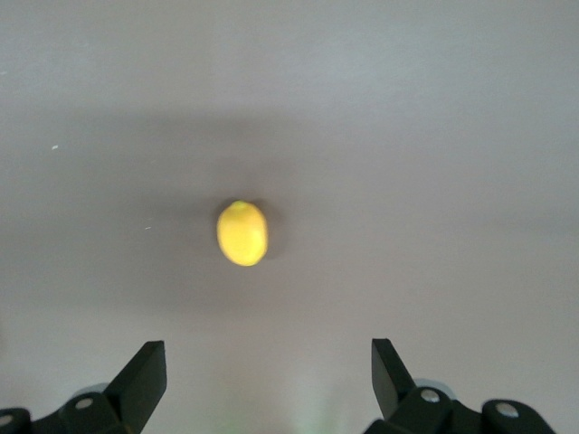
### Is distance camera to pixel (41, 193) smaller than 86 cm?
Yes

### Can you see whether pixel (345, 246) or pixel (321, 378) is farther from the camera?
Pixel (321, 378)

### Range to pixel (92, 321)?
55.8 cm

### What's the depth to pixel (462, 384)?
58.4 cm

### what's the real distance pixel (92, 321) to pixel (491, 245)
62.3 cm

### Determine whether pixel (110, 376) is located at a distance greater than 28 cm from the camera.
Yes

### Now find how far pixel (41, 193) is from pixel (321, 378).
51.5 cm

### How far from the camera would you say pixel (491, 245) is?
50.0 cm

